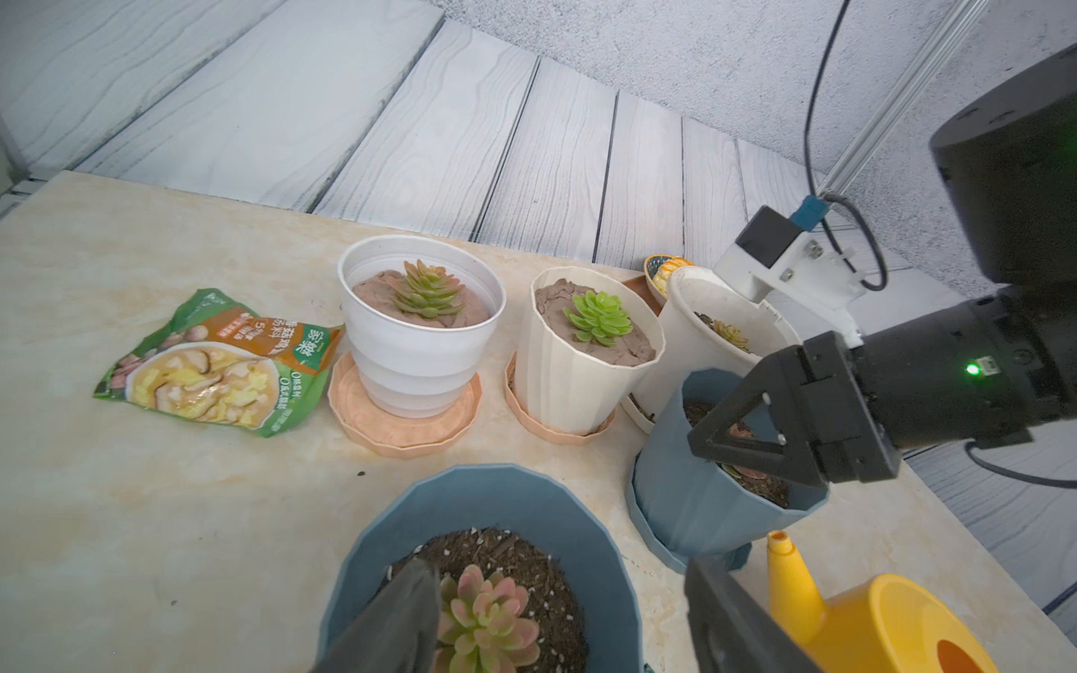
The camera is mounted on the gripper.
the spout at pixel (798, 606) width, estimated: 3.4 centimeters
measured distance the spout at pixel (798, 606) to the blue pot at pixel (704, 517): 8.4 centimeters
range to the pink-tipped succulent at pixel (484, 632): 18.5 centimeters
